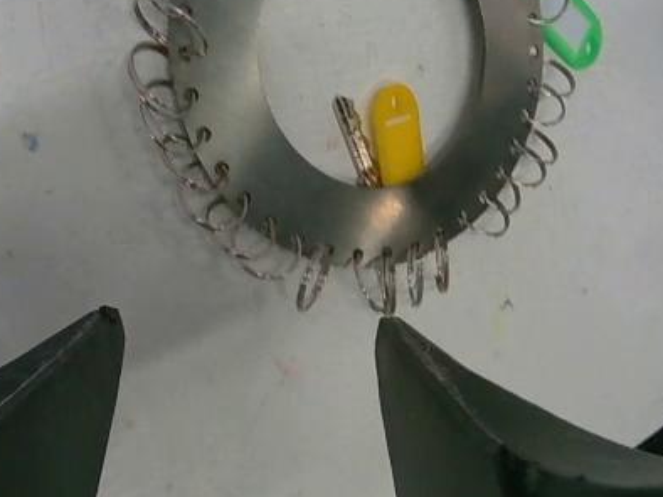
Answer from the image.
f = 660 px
### If this photo were rotated 90 degrees clockwise, would the green tag near (579,58) be below or above the yellow key near (396,110)?
Below.

### If the camera pans right, will the green tag near (579,58) drift toward the middle of the frame?
Yes.

### Annotating this image, I draw a line starting at the gripper and ending at the yellow key near (396,110). Does it head left or right?
Right.

